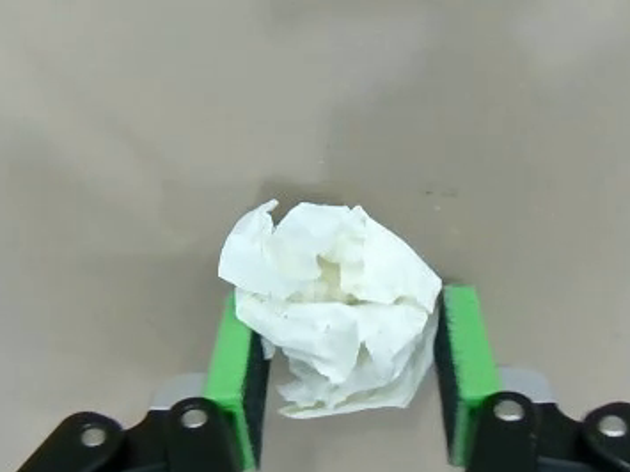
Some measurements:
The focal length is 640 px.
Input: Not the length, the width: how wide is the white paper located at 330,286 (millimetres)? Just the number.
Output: 41
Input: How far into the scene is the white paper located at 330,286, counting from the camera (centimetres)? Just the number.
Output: 12.9
